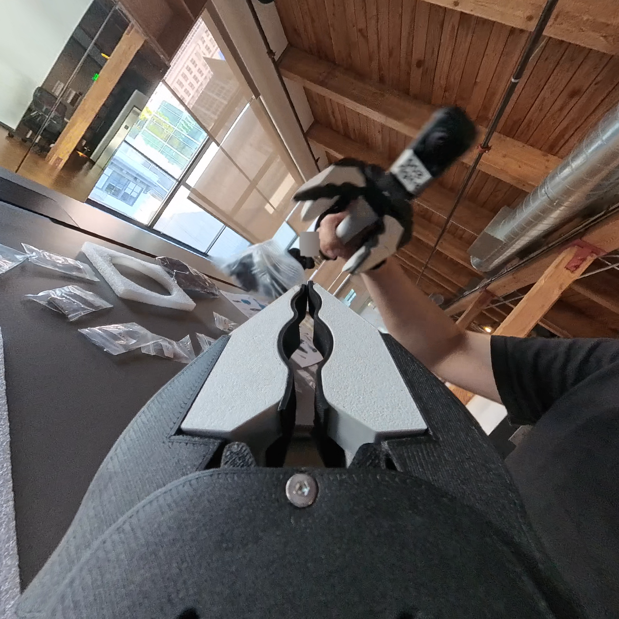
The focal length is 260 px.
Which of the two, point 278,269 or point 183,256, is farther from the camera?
point 183,256

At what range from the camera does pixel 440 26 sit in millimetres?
2091

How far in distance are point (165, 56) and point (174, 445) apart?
3.374 metres

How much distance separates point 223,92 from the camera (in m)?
3.253

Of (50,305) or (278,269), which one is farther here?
(50,305)

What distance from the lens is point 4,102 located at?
1.788 m

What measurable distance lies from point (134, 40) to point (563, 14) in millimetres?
2912

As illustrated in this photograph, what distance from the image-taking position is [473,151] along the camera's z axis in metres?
2.591

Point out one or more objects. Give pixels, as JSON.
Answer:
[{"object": "clear plastic bag", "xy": [264, 268]}]

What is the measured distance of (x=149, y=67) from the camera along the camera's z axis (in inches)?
88.90

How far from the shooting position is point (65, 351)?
199 millimetres

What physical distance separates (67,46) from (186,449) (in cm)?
310.4

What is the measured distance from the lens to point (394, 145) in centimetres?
370.5

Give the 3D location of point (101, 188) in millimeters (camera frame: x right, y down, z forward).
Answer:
(-2450, -1419, 3052)

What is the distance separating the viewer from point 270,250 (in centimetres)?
15.3

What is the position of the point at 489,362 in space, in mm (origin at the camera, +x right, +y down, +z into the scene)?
(269, 80, 389)

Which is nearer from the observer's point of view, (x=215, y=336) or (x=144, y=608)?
(x=144, y=608)

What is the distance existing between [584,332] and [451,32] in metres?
4.570
